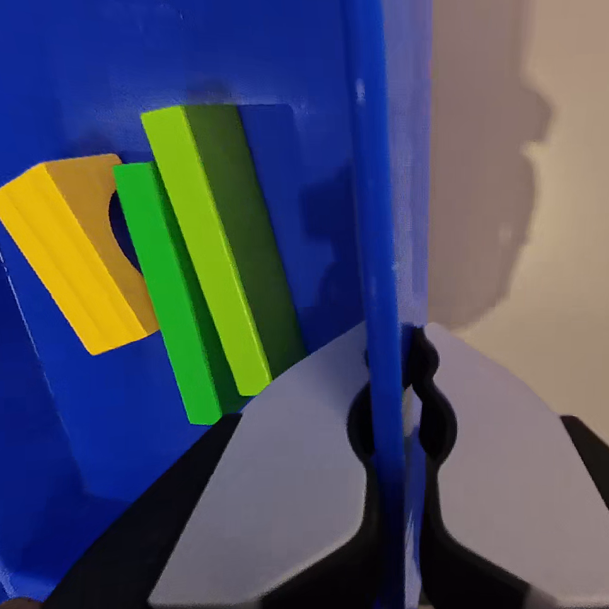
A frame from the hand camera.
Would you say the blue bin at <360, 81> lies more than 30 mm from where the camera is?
Yes.

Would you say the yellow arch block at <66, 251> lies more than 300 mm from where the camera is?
No.

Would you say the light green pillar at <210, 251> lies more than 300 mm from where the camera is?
No.

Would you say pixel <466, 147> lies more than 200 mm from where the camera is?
Yes.

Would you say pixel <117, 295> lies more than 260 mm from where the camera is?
No.

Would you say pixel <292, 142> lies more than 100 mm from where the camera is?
Yes.

